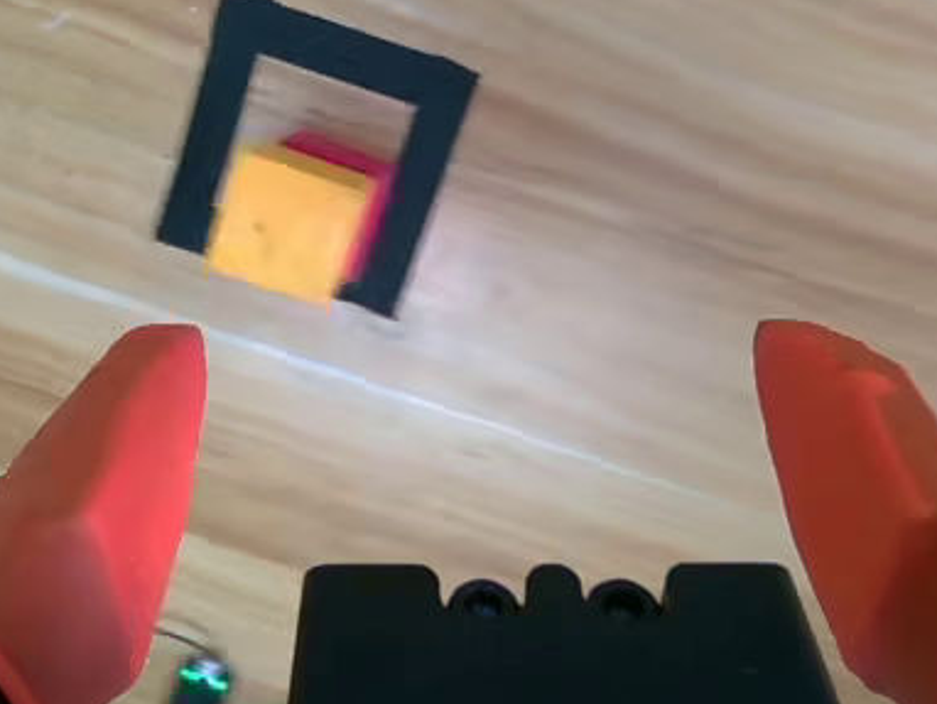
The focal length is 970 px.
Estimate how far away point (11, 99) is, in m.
0.37
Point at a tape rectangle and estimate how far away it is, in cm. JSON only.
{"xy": [207, 123], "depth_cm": 37.1}
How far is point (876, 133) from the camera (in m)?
0.36
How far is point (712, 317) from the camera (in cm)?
38.1
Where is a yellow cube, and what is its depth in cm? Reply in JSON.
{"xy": [290, 219], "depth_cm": 29.9}
